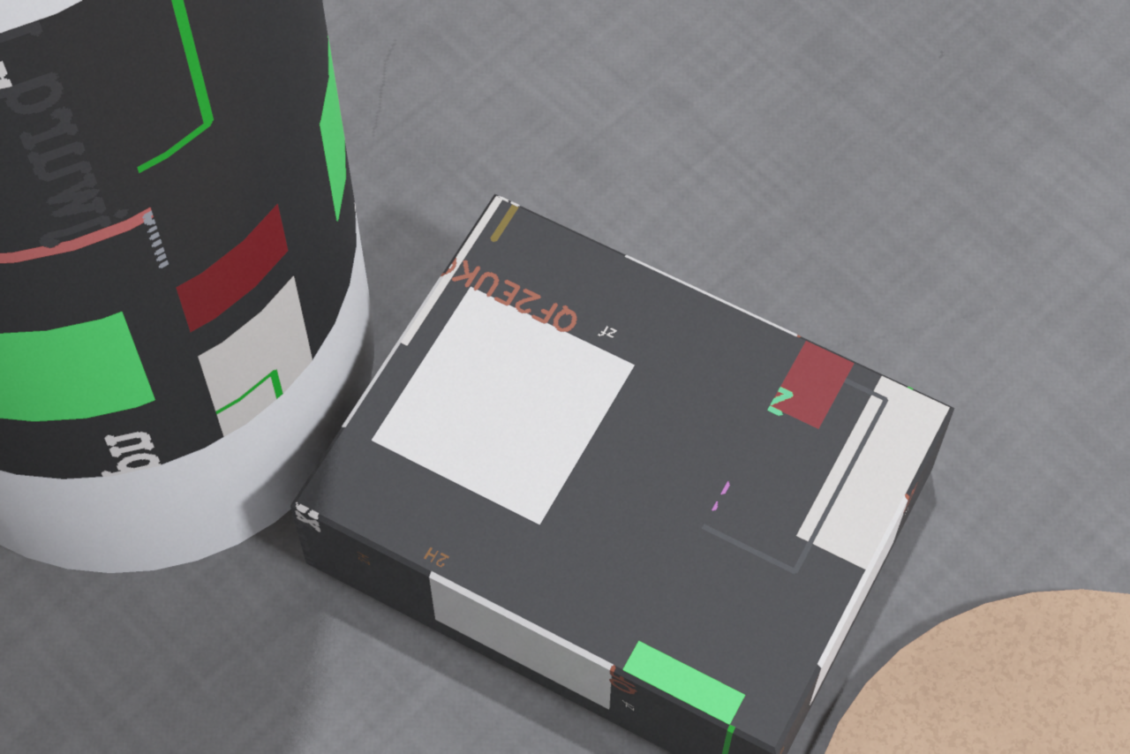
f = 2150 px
depth reading for the box near column 621, row 487	0.357 meters
depth reading for point column 637, row 301	0.374 meters
depth reading for point column 53, row 535	0.366 meters
depth reading for point column 1128, row 684	0.366 meters
depth reading for point column 94, row 639	0.373 meters
